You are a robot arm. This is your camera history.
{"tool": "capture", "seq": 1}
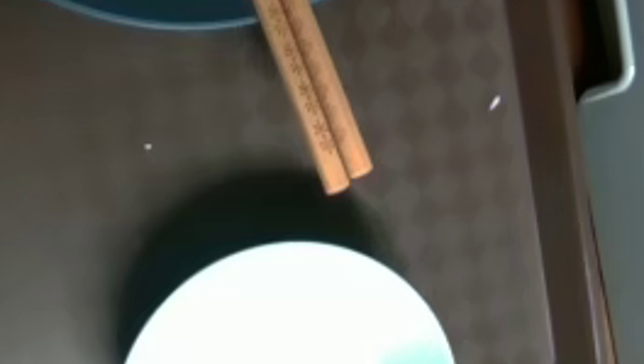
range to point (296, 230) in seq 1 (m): 0.307
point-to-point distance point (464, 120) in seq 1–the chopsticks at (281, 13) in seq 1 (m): 0.111
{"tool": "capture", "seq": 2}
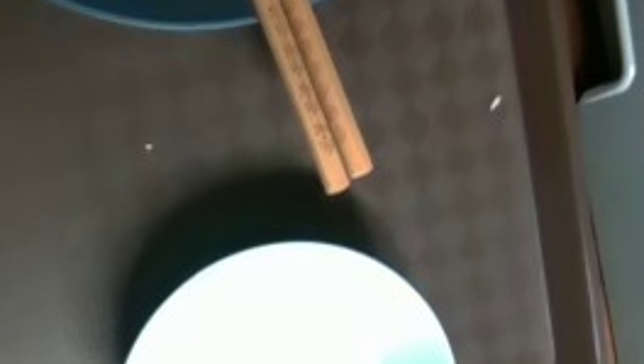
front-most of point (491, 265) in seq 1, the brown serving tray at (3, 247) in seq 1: brown serving tray at (3, 247) in seq 1
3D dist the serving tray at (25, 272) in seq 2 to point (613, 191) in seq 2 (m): 0.231
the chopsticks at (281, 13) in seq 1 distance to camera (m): 0.246
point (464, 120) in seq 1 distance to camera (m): 0.330
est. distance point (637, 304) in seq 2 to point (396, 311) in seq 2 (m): 0.115
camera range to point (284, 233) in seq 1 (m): 0.306
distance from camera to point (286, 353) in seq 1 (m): 0.302
